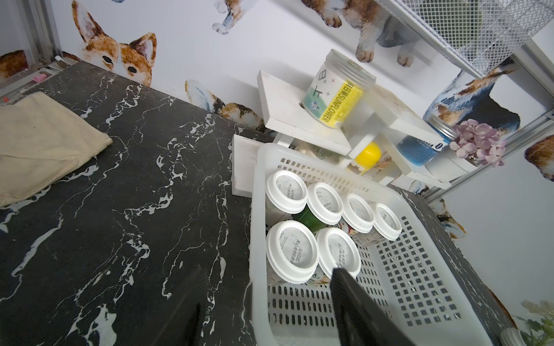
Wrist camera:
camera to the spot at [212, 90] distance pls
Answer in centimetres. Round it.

I'd say 47 centimetres.

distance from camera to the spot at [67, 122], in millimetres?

The spot at [67, 122] sits about 287 millimetres away.

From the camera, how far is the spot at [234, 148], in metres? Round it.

About 0.42 metres.

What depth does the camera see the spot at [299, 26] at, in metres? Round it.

About 0.40 metres from the camera.

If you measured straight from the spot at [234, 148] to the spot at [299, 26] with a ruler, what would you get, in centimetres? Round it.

~27 centimetres

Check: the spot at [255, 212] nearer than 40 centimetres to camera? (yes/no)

Yes.

